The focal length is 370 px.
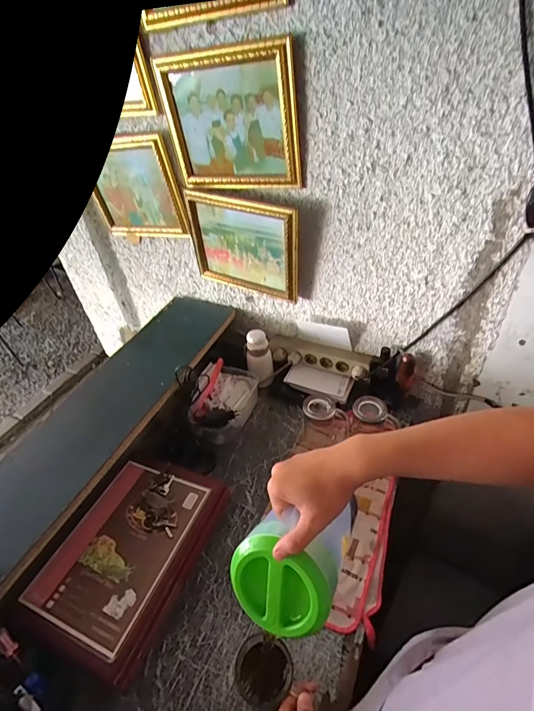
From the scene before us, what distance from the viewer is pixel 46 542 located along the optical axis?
2.032ft

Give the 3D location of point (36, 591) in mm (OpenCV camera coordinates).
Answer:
(-395, 406, 641)

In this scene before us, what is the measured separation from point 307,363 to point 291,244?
338 mm

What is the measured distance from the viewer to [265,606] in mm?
456

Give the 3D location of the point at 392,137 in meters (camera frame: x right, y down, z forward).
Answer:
(0.226, -0.396, 0.677)

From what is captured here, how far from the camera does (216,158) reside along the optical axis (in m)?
0.836

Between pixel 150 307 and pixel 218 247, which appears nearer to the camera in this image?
pixel 218 247

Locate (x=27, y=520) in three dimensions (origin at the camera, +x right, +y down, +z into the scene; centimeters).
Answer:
(-39.9, 27.5, 62.4)

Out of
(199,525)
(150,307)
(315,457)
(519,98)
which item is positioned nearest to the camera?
(315,457)

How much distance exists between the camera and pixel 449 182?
672 mm

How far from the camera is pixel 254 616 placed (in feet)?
1.503

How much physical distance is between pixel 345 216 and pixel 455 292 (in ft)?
0.917

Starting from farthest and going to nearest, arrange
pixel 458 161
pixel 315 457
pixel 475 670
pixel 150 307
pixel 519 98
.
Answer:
pixel 150 307 > pixel 458 161 > pixel 519 98 > pixel 315 457 > pixel 475 670

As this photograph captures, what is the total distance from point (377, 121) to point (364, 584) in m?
0.829

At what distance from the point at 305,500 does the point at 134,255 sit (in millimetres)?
985

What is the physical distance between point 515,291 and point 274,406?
60.5 cm

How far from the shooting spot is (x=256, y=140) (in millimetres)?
771

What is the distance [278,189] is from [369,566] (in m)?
0.778

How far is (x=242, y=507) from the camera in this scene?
31.26 inches

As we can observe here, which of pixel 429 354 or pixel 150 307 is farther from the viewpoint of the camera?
pixel 150 307

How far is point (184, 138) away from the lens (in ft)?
2.734

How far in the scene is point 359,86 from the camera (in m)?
0.659

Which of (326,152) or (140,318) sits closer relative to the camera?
(326,152)
